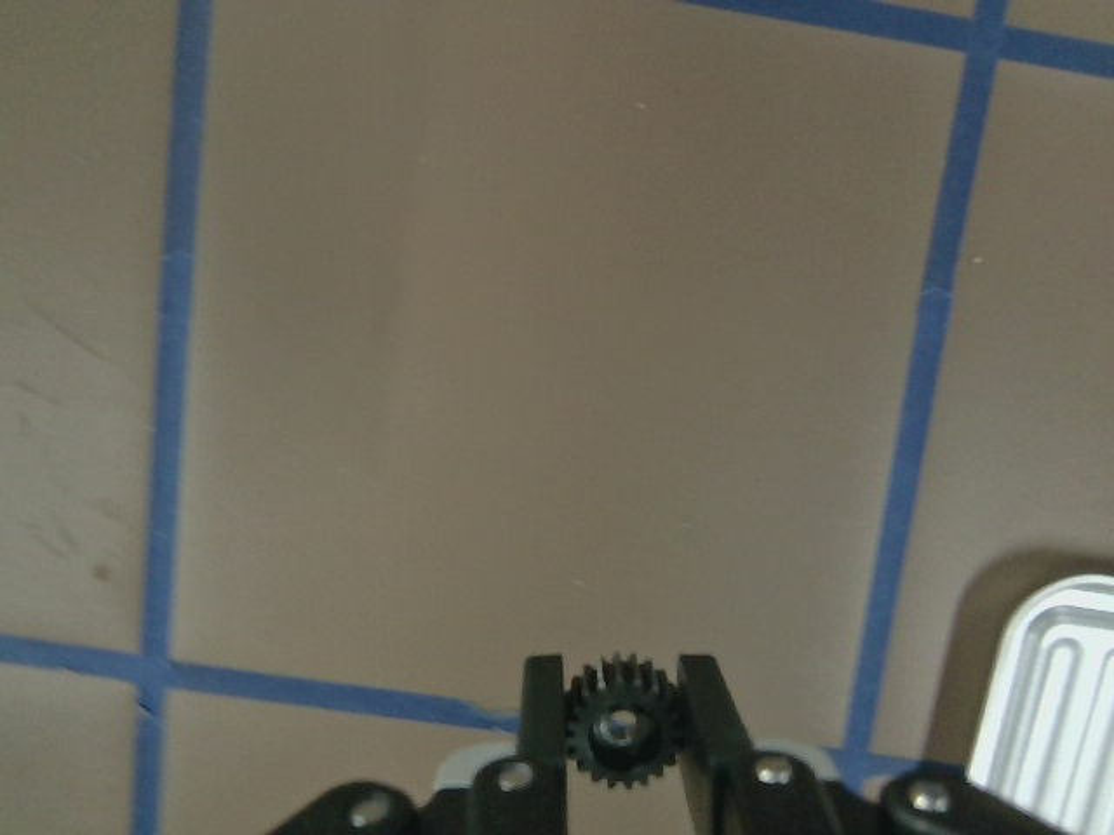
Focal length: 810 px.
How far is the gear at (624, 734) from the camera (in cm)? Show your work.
True span ≈ 2.2 cm
Edges: (621, 658), (626, 786)
Apparent span = √((626 - 621)² + (786 - 658)²) = 128 px
Depth = focal length × true span / apparent span = 810 × 2.2 / 128 = 13.9 cm
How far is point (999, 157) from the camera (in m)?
0.247
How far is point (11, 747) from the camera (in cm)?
27.0
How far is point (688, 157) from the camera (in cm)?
24.5
